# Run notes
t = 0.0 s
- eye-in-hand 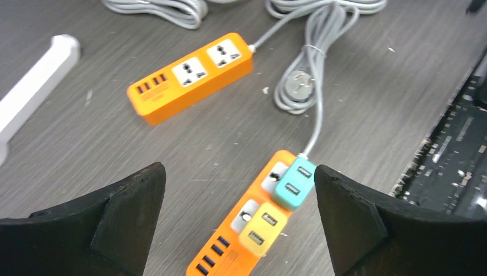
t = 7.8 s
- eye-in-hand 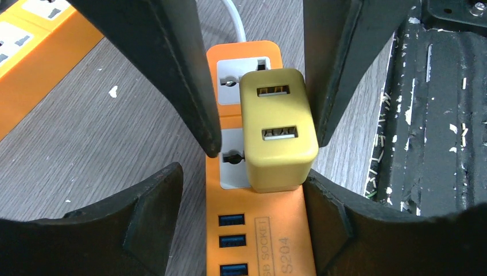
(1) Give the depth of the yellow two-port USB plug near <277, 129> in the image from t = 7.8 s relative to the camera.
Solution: 8.8 cm.
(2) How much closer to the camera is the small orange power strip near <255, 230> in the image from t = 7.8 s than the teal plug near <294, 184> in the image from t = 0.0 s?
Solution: 9.3 cm.
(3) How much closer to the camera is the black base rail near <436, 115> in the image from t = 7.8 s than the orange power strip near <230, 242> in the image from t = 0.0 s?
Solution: 6.2 cm.
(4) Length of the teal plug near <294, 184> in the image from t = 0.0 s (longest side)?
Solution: 4.4 cm.
